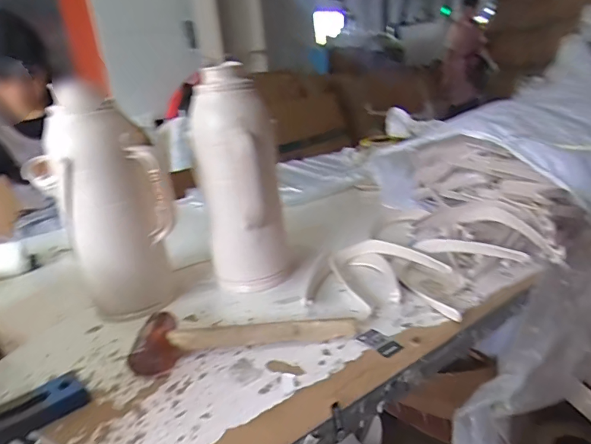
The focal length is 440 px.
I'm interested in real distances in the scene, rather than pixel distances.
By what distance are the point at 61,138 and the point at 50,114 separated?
1.80 inches

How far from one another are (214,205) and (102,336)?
0.867ft

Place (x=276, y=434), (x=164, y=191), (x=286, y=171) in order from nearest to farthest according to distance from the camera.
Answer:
(x=276, y=434) < (x=164, y=191) < (x=286, y=171)

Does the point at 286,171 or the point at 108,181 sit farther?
the point at 286,171

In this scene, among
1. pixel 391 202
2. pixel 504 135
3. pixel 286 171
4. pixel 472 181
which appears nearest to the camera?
pixel 504 135

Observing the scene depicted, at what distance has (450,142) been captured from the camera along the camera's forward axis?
946 millimetres

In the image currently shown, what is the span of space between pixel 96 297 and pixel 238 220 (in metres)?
0.262

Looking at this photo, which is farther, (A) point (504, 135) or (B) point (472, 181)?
(B) point (472, 181)

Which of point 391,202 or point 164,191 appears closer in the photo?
point 164,191

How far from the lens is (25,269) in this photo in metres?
0.948

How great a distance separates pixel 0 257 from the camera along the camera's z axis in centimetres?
93.6

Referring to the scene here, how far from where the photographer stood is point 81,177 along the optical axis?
628 mm

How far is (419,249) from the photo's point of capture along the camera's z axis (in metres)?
0.766

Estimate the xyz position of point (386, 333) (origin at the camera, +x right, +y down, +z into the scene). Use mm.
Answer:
(123, 151, 591)

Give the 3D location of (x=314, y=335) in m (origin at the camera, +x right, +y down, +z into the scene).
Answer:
(0.025, 0.149, 0.576)

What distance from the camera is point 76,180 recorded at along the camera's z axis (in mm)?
628

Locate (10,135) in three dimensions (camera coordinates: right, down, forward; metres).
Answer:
(-0.936, -0.286, 1.441)

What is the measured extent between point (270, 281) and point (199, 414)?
0.987 ft

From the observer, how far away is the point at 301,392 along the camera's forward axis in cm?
49.8

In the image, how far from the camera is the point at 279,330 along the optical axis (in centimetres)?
57.4

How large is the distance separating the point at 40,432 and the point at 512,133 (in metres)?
0.892

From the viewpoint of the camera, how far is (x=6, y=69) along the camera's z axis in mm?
1186

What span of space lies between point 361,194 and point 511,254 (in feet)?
1.810
